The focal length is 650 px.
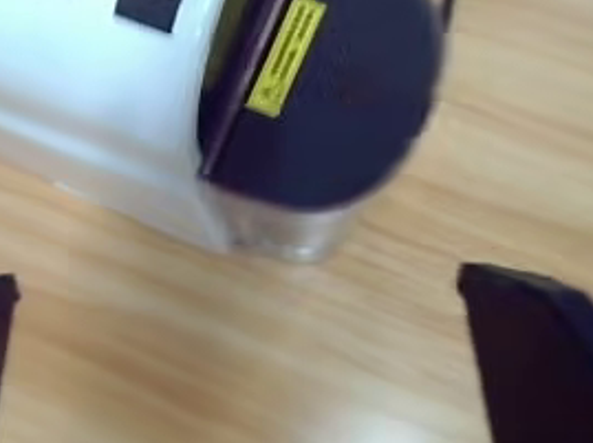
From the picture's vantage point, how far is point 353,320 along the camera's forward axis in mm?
403

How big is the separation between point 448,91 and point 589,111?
8.5cm

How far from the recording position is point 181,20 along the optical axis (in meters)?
0.204

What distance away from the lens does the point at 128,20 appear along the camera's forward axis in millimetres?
206

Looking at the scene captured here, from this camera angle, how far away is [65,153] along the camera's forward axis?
291mm

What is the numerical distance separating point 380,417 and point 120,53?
27.0 centimetres

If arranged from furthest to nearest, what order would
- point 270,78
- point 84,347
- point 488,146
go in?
point 488,146, point 84,347, point 270,78

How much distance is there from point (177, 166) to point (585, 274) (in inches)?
10.95

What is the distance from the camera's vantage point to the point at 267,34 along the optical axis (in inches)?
10.18

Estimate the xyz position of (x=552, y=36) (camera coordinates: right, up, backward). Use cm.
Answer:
(15.6, 11.2, -44.0)

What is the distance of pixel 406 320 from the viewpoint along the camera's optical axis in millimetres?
403

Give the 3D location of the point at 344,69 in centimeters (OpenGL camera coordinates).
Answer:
(1.7, 5.5, -25.5)

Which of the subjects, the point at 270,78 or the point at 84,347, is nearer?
the point at 270,78

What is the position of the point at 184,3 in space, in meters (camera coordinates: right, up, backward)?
(-0.034, 0.065, -0.204)

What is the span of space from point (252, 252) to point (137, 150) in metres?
0.167

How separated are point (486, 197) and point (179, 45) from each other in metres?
0.264

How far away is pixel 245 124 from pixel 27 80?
0.080 metres

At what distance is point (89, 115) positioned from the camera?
0.773 ft

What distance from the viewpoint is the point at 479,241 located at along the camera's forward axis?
0.414m

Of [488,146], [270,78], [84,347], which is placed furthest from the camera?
[488,146]

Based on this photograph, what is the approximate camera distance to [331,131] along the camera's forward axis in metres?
0.251
